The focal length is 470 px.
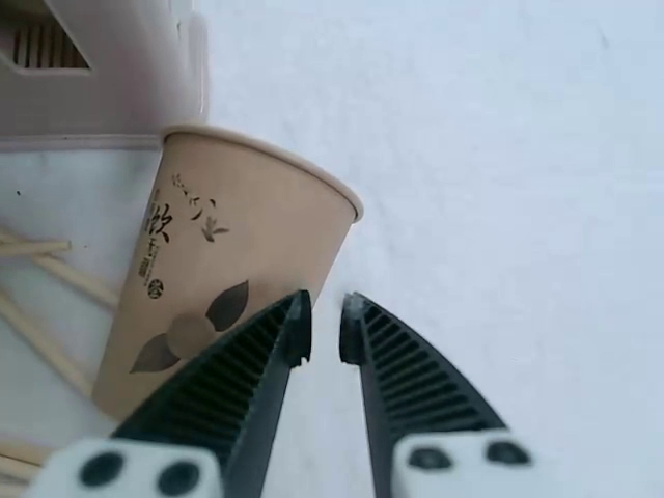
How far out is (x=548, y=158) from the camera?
0.218 meters

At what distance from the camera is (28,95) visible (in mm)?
158

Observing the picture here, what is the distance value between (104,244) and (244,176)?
0.095m

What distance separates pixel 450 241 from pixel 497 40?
102mm

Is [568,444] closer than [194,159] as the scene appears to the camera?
No

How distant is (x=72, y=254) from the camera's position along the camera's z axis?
0.637 feet

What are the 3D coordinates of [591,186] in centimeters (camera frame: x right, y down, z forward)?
(12.2, -2.6, 21.8)

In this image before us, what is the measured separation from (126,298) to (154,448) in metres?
0.078

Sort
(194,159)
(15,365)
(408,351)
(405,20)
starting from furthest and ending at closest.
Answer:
(405,20) > (15,365) > (194,159) > (408,351)

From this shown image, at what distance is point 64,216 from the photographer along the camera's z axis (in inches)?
7.72

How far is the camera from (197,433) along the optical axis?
80 mm

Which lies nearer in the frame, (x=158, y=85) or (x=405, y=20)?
(x=158, y=85)

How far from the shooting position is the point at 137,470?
70 millimetres

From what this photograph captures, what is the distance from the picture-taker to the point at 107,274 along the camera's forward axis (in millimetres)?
194

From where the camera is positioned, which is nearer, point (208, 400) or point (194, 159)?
point (208, 400)

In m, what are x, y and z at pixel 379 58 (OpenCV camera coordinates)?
(0.025, -0.086, 0.220)

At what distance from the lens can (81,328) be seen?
189 mm

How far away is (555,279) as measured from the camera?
0.208m

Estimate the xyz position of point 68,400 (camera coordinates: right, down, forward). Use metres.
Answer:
(-0.100, 0.061, 0.184)

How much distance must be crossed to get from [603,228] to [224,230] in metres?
0.174

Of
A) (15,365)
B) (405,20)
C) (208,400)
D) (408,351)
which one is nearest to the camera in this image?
(208,400)

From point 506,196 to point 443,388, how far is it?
0.462 feet

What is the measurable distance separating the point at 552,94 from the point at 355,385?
0.535 ft
